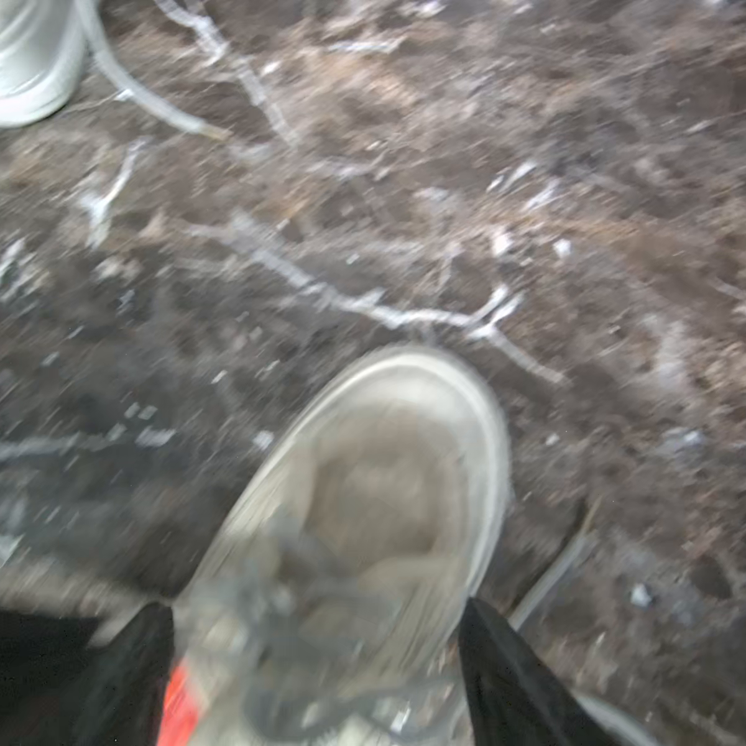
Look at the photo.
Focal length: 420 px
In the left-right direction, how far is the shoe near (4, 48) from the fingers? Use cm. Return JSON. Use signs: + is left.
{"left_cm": 18}
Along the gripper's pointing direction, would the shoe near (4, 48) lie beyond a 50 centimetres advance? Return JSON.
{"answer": false}
